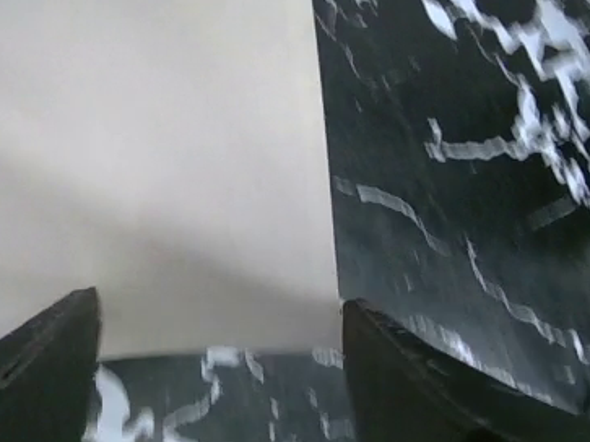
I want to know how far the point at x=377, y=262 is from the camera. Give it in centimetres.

The estimated depth of the point at x=377, y=262 from the camera is 22.5 cm.

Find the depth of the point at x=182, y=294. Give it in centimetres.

Along the camera's viewing axis, the point at x=182, y=294 is 19.0 cm out.

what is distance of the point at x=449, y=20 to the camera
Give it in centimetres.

The estimated depth of the point at x=449, y=20 from the camera is 23.0 cm.

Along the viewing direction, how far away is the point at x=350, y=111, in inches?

In camera coordinates, the point at x=350, y=111 has a depth of 8.5 in.

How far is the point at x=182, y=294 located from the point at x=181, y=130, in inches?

From the point at x=182, y=294 to the point at x=181, y=130 it is 1.9 in.

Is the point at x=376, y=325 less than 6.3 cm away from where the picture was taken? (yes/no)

no

